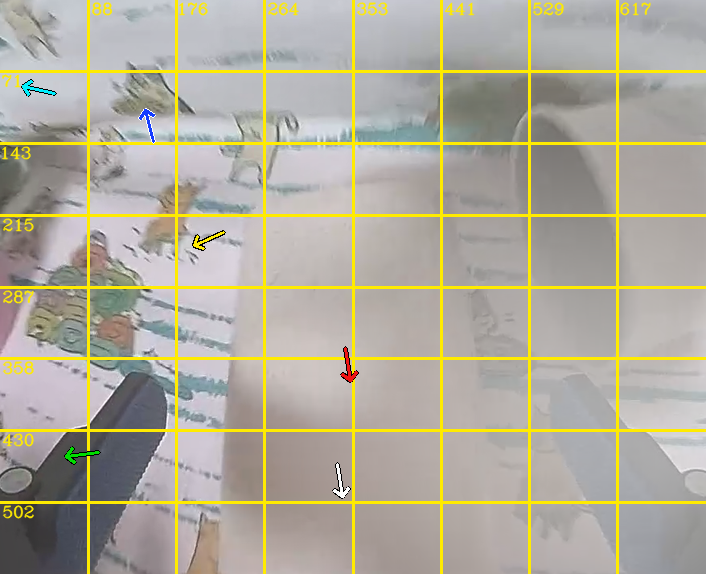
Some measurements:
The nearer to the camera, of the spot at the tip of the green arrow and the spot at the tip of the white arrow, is the spot at the tip of the green arrow.
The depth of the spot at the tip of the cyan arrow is 19.0 cm.
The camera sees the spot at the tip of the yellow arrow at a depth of 20.9 cm.
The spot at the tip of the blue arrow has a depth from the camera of 19.4 cm.
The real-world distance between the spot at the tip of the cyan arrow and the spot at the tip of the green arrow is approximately 20.4 cm.
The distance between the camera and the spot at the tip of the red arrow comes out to 10.8 cm.
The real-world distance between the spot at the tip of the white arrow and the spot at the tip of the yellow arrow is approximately 14.4 cm.
